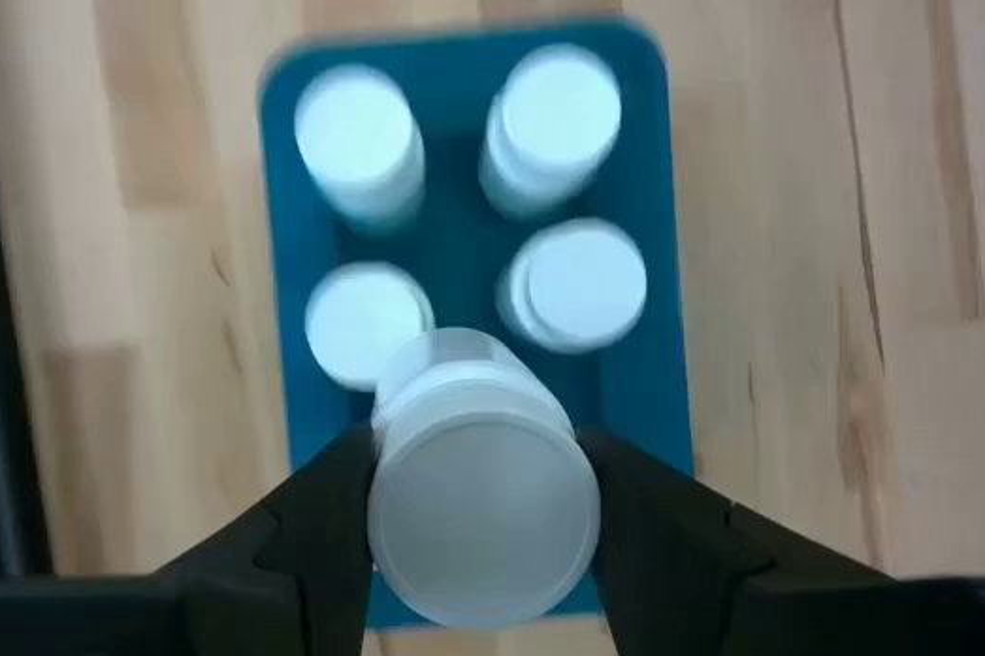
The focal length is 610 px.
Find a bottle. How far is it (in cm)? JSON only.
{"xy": [556, 106], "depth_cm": 18.1}
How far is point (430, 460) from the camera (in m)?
0.090
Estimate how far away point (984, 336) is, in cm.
25.2
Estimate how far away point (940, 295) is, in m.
0.252
